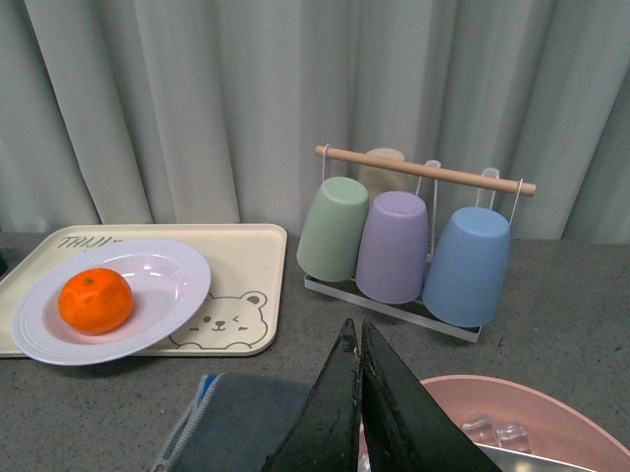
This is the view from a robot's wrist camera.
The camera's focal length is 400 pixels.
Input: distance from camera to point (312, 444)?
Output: Roughly 0.06 m.
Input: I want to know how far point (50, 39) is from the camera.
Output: Roughly 0.48 m.
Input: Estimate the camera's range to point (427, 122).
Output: Roughly 0.57 m.
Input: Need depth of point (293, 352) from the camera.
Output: Around 0.44 m.
